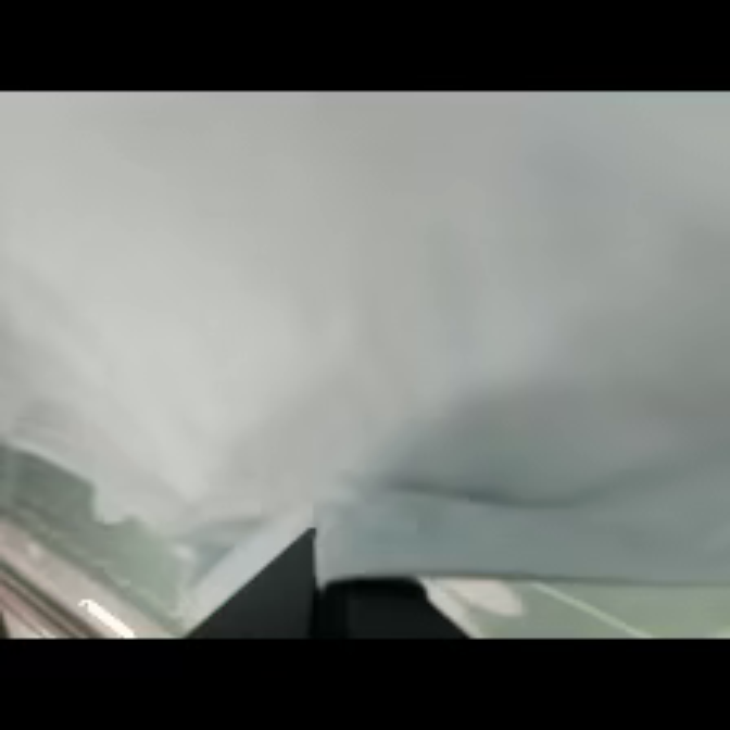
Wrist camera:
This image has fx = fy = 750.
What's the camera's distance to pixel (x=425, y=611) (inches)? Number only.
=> 5.6
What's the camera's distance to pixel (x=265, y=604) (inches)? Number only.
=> 5.6
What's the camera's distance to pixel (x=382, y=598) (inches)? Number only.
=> 5.8
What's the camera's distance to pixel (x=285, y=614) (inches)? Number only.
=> 5.5
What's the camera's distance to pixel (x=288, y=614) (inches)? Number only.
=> 5.5
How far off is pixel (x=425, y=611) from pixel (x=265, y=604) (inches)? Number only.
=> 1.2
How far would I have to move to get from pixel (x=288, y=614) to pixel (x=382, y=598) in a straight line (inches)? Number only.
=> 0.8
